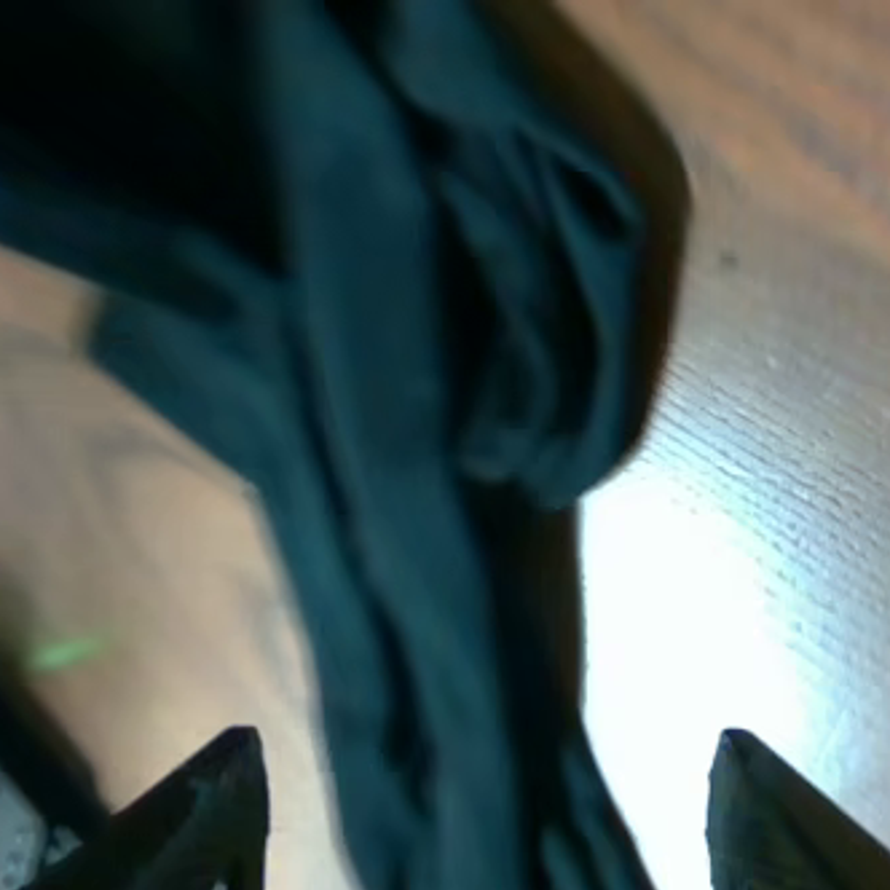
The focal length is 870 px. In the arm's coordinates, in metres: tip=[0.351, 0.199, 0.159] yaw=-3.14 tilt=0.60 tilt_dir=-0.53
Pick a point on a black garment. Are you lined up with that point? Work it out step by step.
Black garment: at (296, 164)
Spot straight below the gripper: (801, 533)
Error right in the image ≈ -0.156 m
Error up in the image ≈ 0.108 m
Image right, in the arm's axes = (cos(yaw), sin(yaw)) = (cos(-3.14), sin(-3.14)) = (-1.000, -0.002)
Image up, in the arm's axes = (-sin(yaw), cos(yaw)) = (0.002, -1.000)
Move = error right * image right + error up * image up = -0.156 * (-1.000, -0.002) + 0.108 * (0.002, -1.000) = (0.156, -0.108) m
Goal = tip + move = (0.351, 0.199) + (0.156, -0.108) = (0.507, 0.091) m
Length of the move = sqrt(0.156^2 + (-0.108)^2) = 0.190 m
Lined up (within 0.02 m)? 0.190 >= 0.02, so no
